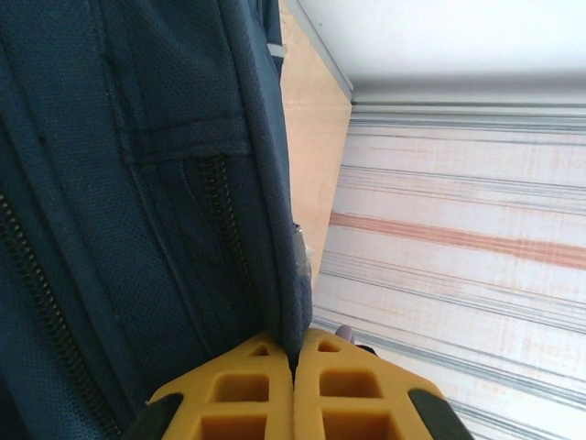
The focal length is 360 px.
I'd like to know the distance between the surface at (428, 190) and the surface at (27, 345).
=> Roughly 0.714 m in a straight line.
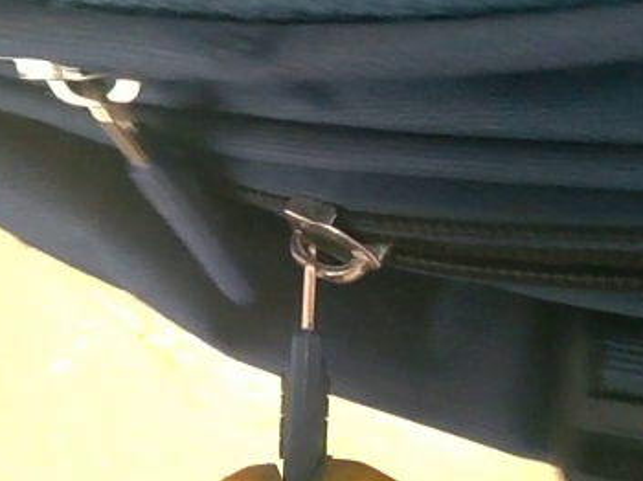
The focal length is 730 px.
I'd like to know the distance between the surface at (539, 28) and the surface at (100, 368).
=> Roughly 0.170 m in a straight line.
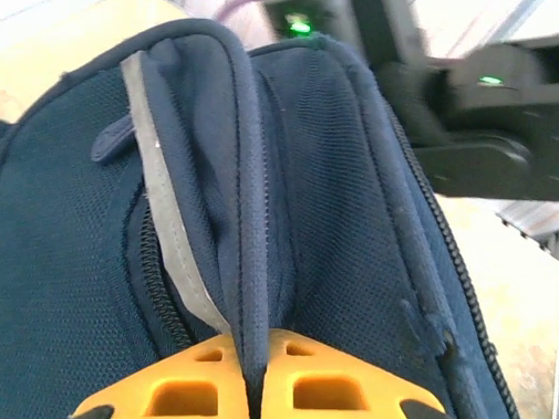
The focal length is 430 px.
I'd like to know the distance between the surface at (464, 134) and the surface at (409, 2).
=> Roughly 0.075 m in a straight line.
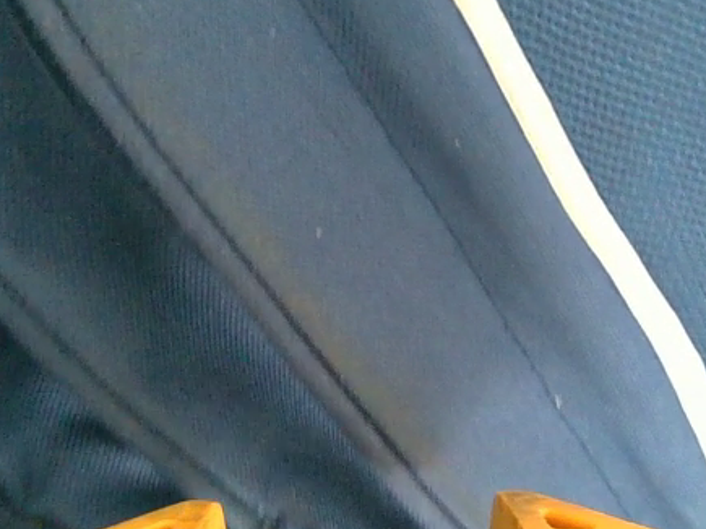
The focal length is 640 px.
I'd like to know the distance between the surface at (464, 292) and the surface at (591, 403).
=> Roughly 0.038 m in a straight line.
